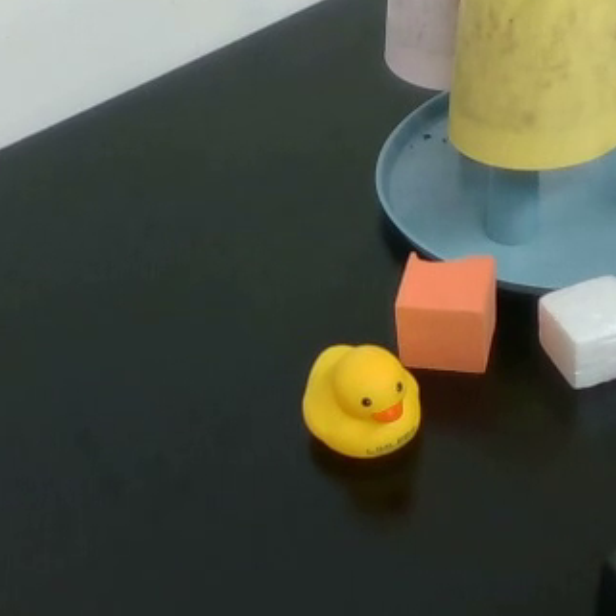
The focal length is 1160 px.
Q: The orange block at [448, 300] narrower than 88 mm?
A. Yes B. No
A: A
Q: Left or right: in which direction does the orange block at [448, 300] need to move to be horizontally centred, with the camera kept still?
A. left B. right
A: A
